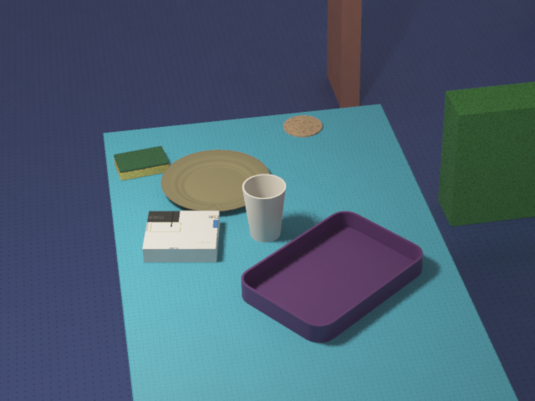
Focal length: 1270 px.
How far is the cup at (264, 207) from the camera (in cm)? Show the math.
Actual size ≈ 13.2 cm
Edge pixels: (264, 174), (264, 241)
Apparent size = 241 - 174 = 67 px
Distance from the camera = focal length · actual size / apparent size = 1270 · 13.2 / 67 = 250.2 cm
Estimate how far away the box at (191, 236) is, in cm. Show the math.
Actual size ≈ 14.2 cm
Edge pixels: (145, 236), (218, 236)
Apparent size = 218 - 145 = 73 px
Distance from the camera = focal length · actual size / apparent size = 1270 · 14.2 / 73 = 247.0 cm
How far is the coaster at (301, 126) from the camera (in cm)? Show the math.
Actual size ≈ 8.4 cm
Edge pixels: (283, 126), (321, 126)
Apparent size = 321 - 283 = 38 px
Distance from the camera = focal length · actual size / apparent size = 1270 · 8.4 / 38 = 280.7 cm
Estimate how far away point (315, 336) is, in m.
2.24
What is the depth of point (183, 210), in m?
2.53
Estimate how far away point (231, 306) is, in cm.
233.6
